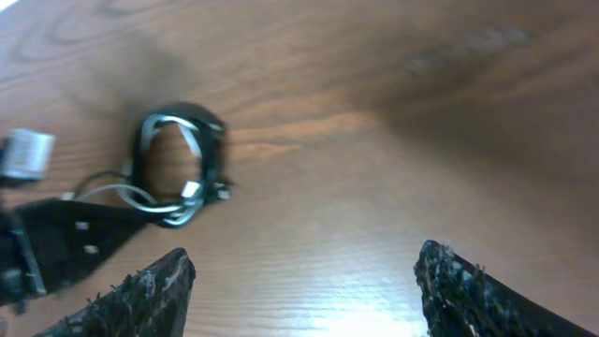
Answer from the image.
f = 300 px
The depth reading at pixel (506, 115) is 21.5 cm.
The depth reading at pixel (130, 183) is 33.1 cm.
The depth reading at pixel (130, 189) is 32.6 cm.
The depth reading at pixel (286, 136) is 27.7 cm.
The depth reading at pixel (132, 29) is 37.5 cm.
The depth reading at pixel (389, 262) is 23.1 cm.
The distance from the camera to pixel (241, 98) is 30.1 cm.
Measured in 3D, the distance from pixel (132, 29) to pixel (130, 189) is 20.3 cm.
